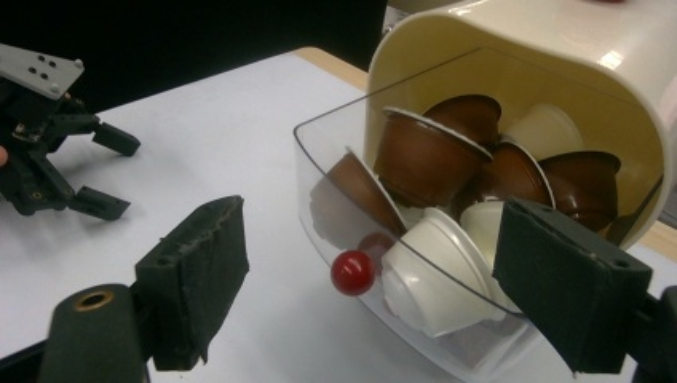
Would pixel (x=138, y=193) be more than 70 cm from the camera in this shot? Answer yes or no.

No.

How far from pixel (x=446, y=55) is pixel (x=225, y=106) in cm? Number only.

34.1

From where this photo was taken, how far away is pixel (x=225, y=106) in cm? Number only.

46.2

